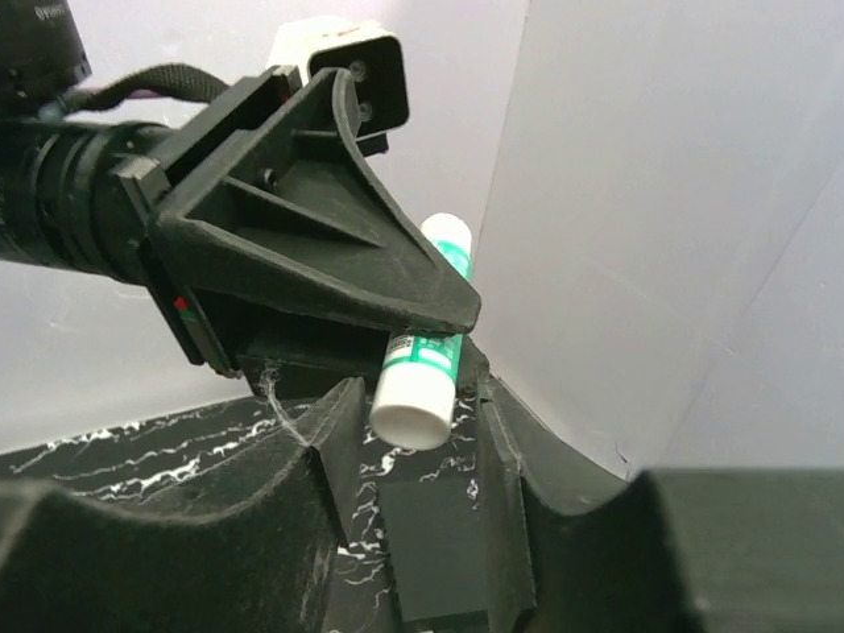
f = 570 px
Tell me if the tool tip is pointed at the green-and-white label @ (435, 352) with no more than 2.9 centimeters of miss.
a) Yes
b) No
a
